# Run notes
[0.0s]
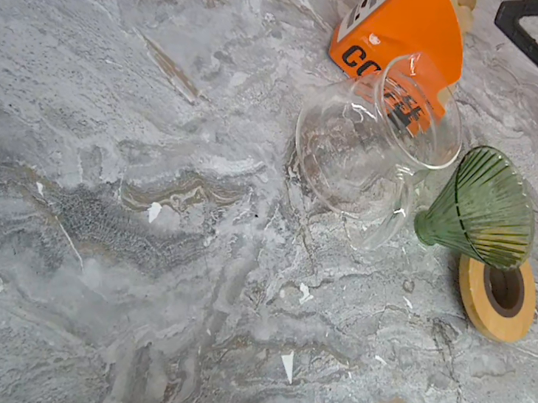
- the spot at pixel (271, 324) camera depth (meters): 0.346
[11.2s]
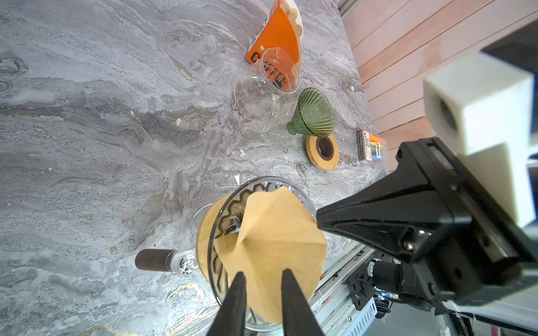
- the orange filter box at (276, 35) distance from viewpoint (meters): 0.345
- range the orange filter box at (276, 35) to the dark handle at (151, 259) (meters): 0.380
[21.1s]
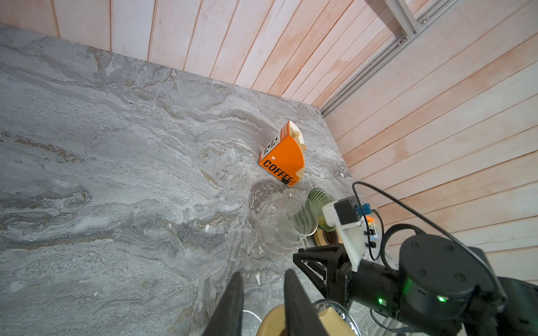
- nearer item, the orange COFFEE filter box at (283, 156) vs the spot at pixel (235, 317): spot at pixel (235, 317)
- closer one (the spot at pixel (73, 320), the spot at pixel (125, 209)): spot at pixel (73, 320)
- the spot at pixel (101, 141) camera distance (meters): 0.307
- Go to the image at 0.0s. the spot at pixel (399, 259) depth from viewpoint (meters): 0.417
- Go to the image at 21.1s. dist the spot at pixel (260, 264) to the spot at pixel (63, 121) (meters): 0.394
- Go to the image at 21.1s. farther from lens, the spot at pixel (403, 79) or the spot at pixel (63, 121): spot at pixel (403, 79)
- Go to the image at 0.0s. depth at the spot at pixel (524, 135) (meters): 0.557
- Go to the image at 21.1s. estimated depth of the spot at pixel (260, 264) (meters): 0.373
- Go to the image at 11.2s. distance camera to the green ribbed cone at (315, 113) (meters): 0.402
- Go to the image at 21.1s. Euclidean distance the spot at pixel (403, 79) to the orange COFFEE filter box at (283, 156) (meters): 0.568
